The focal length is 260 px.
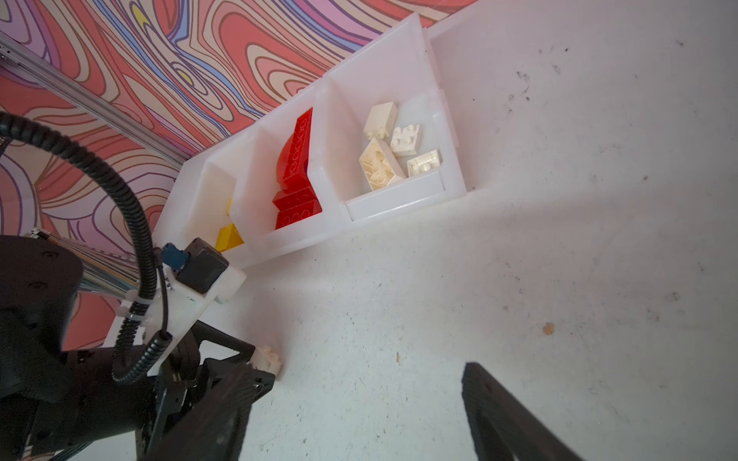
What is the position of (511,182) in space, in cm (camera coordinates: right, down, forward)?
(13.6, -3.8, 22.2)

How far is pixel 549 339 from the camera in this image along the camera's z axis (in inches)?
6.67

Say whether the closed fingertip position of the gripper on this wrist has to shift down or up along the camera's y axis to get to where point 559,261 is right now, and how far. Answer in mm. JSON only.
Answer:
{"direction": "up", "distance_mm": 29}

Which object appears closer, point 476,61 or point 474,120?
point 474,120

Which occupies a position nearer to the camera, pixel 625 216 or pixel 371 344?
pixel 625 216

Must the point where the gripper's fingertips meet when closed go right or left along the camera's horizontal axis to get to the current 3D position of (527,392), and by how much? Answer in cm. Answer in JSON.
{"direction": "right", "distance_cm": 11.2}

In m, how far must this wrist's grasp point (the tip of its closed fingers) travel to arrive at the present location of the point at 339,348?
0.17

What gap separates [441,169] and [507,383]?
0.15m

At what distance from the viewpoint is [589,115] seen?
210 mm

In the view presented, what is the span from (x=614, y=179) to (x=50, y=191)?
933mm

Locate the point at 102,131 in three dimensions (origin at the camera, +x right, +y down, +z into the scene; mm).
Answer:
(-631, -232, 647)

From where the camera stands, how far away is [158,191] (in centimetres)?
73.8

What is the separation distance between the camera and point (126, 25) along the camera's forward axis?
0.47 metres

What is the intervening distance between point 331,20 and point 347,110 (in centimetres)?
20.5

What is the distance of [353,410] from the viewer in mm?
220

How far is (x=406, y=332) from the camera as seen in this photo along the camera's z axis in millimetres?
221

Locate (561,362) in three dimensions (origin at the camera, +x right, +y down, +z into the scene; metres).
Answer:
(0.131, 0.078, 0.162)

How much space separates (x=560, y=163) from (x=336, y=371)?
0.836 ft

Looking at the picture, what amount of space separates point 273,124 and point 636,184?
0.37 m

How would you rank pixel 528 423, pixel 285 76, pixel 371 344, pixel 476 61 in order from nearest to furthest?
1. pixel 528 423
2. pixel 371 344
3. pixel 476 61
4. pixel 285 76

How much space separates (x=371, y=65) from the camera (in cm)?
29.5

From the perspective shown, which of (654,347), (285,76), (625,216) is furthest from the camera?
(285,76)

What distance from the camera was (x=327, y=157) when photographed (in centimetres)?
25.0

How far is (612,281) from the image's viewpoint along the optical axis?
16.4 cm

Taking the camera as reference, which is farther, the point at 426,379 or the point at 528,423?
the point at 426,379

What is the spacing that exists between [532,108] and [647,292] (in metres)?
0.16

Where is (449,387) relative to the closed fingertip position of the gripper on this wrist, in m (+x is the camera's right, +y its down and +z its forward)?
(0.071, 0.058, 0.095)
